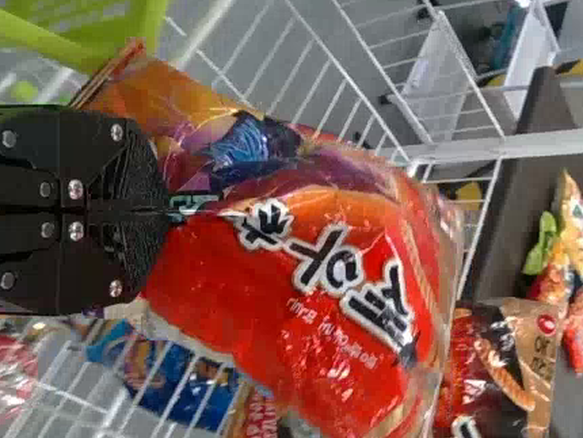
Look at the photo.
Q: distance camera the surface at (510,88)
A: It's 166.7 centimetres away.
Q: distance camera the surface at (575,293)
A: It's 130.6 centimetres away.
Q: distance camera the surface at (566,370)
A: It's 133.0 centimetres away.
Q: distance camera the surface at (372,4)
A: It's 202.1 centimetres away.
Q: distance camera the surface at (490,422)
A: It's 29.8 centimetres away.
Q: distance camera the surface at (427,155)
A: It's 52.8 centimetres away.
